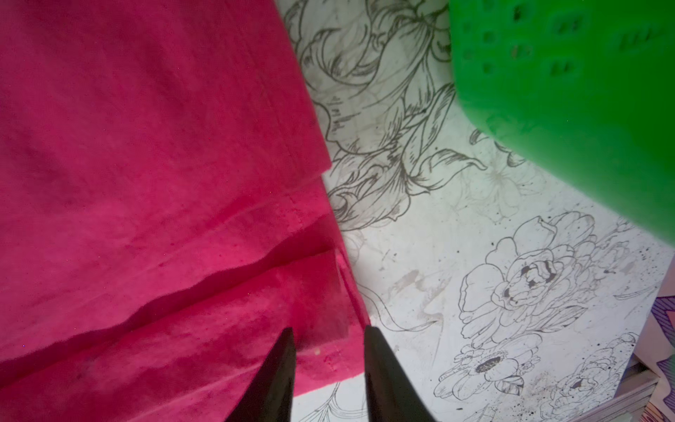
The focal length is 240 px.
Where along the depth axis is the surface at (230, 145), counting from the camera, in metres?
0.088 metres.
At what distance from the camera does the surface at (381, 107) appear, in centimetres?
9.9 centimetres.
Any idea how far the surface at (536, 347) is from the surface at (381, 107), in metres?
0.245 metres.
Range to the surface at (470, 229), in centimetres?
13.6 centimetres.
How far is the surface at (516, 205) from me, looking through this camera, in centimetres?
13.7 centimetres.
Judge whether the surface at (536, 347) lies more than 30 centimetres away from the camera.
No.
